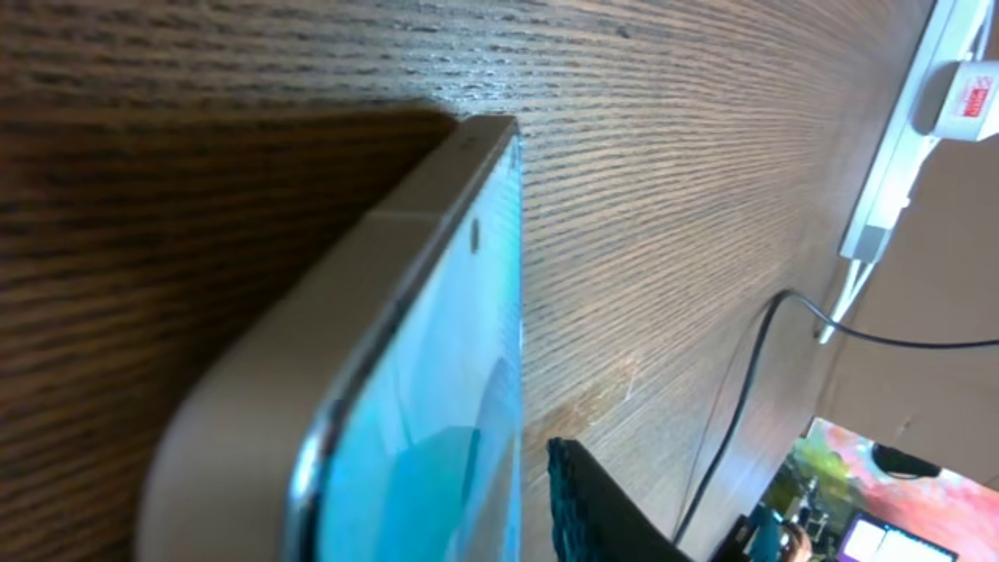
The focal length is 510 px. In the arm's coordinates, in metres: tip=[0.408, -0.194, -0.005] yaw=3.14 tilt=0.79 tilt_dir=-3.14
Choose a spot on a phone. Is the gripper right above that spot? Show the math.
Phone: pixel (422, 389)
Where the gripper would land: (495, 461)
Error right in the image ≈ -0.022 m
Error up in the image ≈ 0.035 m
Image right, in the arm's axes = (cos(yaw), sin(yaw)) = (cos(3.14), sin(3.14)) = (-1.000, 0.002)
Image up, in the arm's axes = (-sin(yaw), cos(yaw)) = (-0.002, -1.000)
Move = error right × image right + error up × image up = -0.022 × (-1.000, 0.002) + 0.035 × (-0.002, -1.000) = (0.022, -0.035) m
Target = tip + move = (0.408, -0.194) + (0.022, -0.035) = (0.430, -0.229) m
Distance to move = √(0.022² + (-0.035)²) = 0.041 m
Lined up (within 0.02 m)? 0.041 ≥ 0.02, so no
